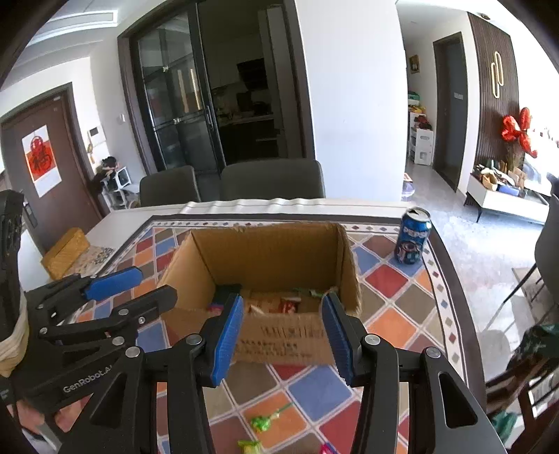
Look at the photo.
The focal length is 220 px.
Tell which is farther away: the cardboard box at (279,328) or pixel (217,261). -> Pixel (217,261)
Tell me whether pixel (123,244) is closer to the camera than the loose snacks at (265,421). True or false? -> False
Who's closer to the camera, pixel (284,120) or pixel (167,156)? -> Pixel (284,120)
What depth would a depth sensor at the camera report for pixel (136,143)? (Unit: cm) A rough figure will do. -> 150 centimeters
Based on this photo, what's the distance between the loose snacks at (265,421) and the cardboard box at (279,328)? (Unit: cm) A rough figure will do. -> 14 centimeters
